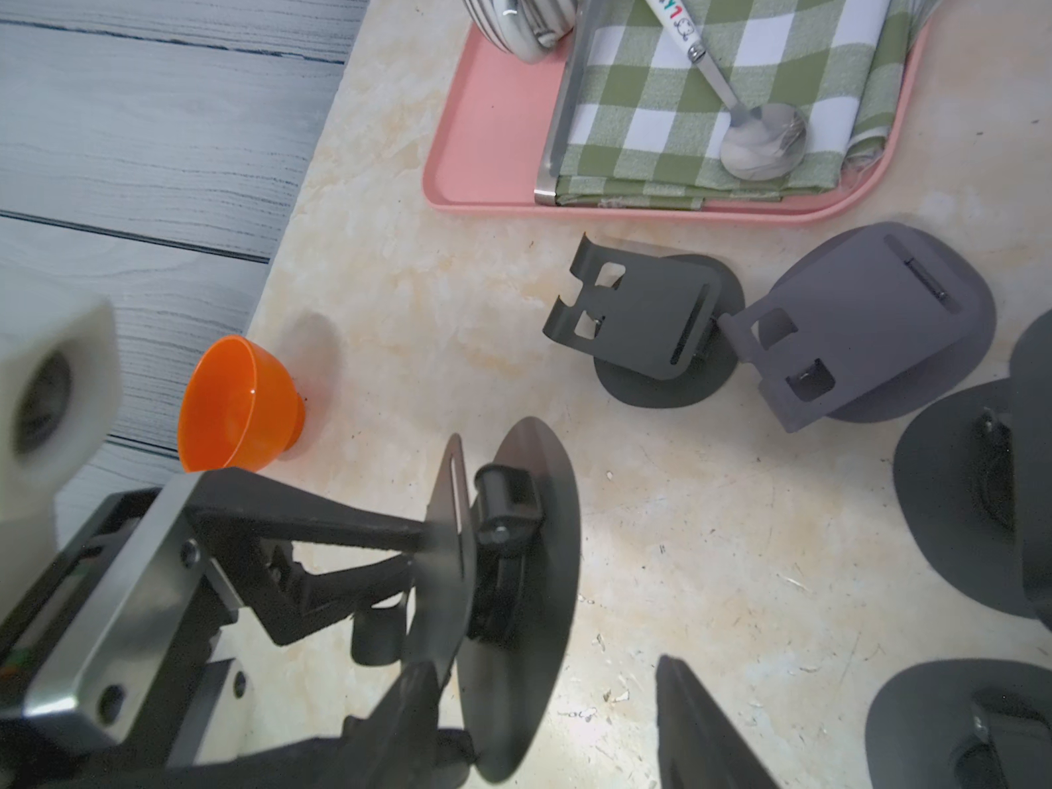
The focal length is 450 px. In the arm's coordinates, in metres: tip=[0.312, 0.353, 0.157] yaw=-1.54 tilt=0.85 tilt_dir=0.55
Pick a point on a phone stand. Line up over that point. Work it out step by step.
Phone stand: at (507, 580)
Going straight down, the gripper lands at: (563, 664)
Error right in the image ≈ -0.020 m
Error up in the image ≈ 0.016 m
Image right, in the arm's axes = (cos(yaw), sin(yaw)) = (cos(-1.54), sin(-1.54)) = (0.031, -1.000)
Image up, in the arm's axes = (-sin(yaw), cos(yaw)) = (1.000, 0.031)
Move = error right * image right + error up * image up = -0.020 * (0.031, -1.000) + 0.016 * (1.000, 0.031) = (0.015, 0.020) m
Goal = tip + move = (0.312, 0.353) + (0.015, 0.020) = (0.327, 0.373) m
Distance to move = sqrt(0.015^2 + 0.020^2) = 0.025 m
Lined up already (within 0.02 m)? 0.025 >= 0.02, so no
